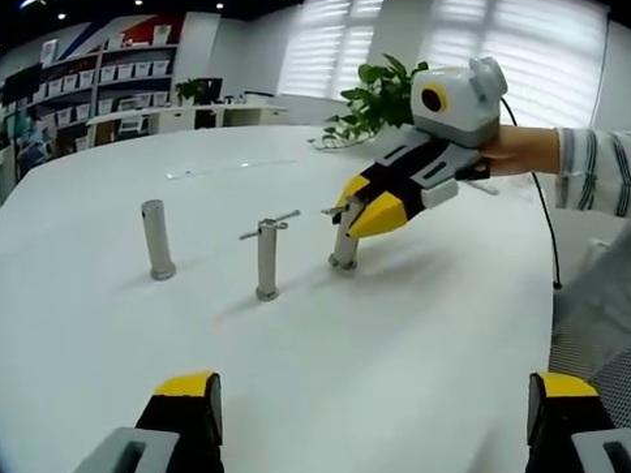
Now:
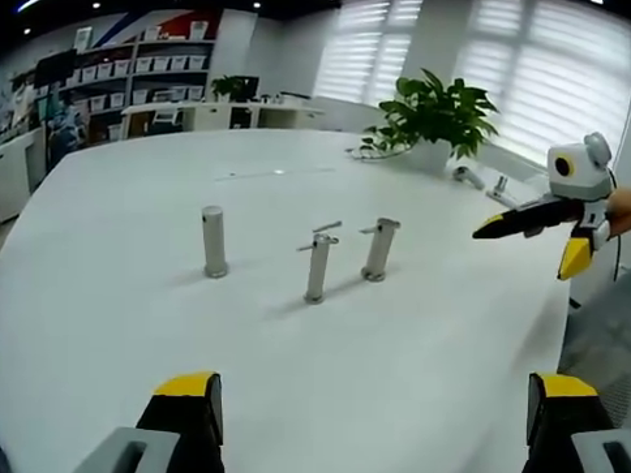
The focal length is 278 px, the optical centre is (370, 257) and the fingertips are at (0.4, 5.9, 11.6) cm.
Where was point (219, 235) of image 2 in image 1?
[162, 231]
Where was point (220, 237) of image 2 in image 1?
[163, 233]
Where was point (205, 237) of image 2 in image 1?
[147, 235]
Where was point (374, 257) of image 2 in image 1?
[341, 244]
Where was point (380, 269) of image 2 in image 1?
[349, 256]
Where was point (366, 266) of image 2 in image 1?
[334, 254]
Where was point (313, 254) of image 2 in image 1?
[259, 243]
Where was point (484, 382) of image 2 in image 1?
[473, 372]
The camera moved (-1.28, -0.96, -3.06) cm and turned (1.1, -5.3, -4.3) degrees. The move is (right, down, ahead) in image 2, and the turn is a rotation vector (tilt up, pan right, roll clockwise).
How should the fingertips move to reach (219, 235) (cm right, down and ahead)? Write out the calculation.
Match in image 1: (162, 231)
Lens distortion: too large to triangulate
Depth ≈ 22.0 cm
Right of the camera ≈ -13.4 cm
Down from the camera ≈ -2.0 cm
From the fingertips = (right, down, depth) - fingertips = (-13.4, -2.0, 22.0) - (0.4, 5.9, 11.6) = (-13.8, -7.9, 10.4) cm
Between the fingers? no
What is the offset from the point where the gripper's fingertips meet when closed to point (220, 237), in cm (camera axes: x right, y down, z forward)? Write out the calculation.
Match in image 1: (163, 233)
Lens distortion: too large to triangulate
Depth ≈ 22.2 cm
Right of the camera ≈ -13.4 cm
Down from the camera ≈ -1.8 cm
From the fingertips = (right, down, depth) - fingertips = (-13.4, -1.8, 22.2) - (0.4, 5.9, 11.6) = (-13.8, -7.7, 10.6) cm
Between the fingers? no
